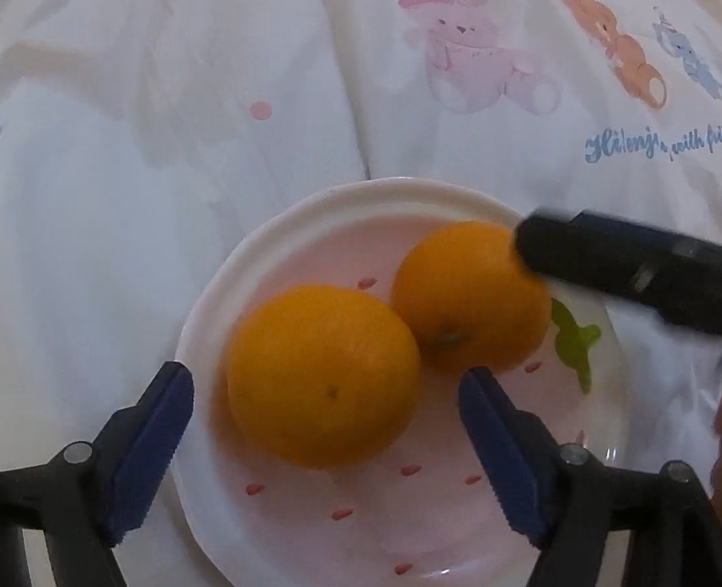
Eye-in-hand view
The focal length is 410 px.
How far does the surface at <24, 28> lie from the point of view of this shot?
approximately 13.3 centimeters

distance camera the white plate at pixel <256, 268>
approximately 14.7 centimeters

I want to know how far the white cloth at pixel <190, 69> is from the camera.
approximately 17.5 centimeters

